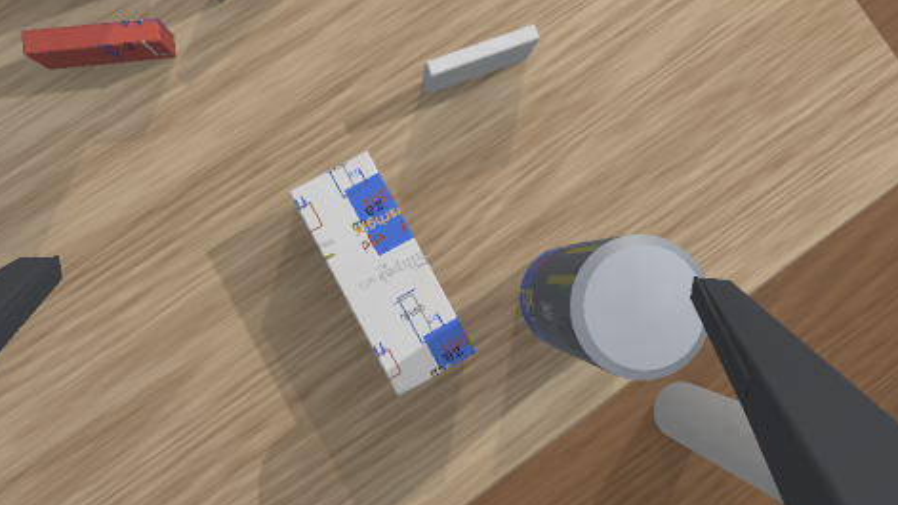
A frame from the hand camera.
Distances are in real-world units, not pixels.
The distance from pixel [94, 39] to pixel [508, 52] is 0.193 m.
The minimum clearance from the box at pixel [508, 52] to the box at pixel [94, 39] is 0.123 m.
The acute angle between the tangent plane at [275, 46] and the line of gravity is 90°.
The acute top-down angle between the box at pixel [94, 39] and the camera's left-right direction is 7°.
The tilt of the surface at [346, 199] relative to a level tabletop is 0°.
